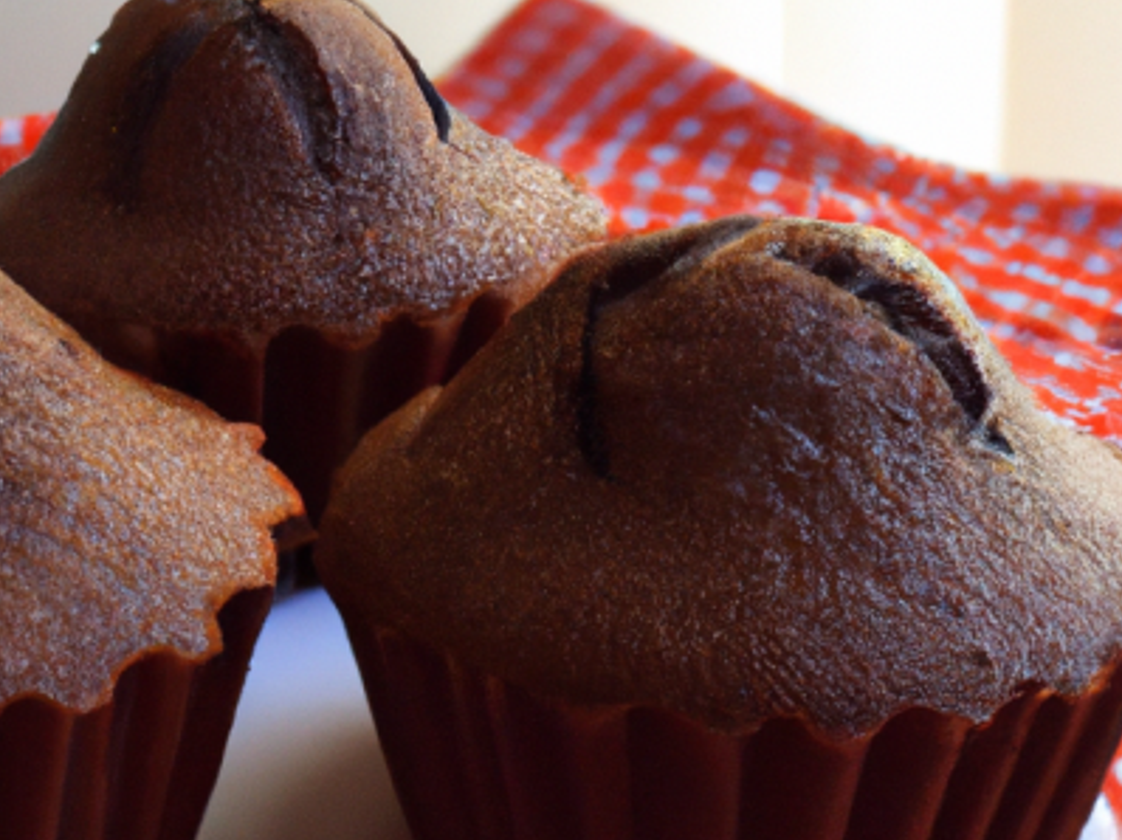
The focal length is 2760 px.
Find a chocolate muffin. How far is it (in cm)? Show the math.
Position in the image: (274, 215)
Edges: (26, 159), (545, 277)
Size in the image = √((545 − 26)² + (277 − 159)²) = 532 px
True size ≈ 6.0 cm
Depth = focal length × true size ÷ size in the image = 2760 × 6.0 ÷ 532 = 31.1 cm
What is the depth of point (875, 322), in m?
0.24
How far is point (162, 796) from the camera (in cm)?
25.5
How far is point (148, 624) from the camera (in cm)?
24.0
